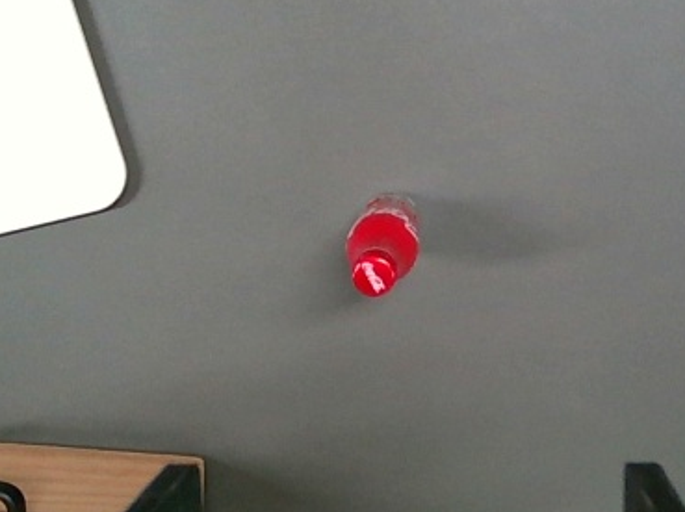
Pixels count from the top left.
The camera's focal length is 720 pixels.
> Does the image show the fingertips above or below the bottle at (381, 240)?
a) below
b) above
a
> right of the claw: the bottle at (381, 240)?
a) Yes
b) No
b
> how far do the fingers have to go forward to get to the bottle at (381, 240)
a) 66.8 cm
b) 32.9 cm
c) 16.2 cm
b
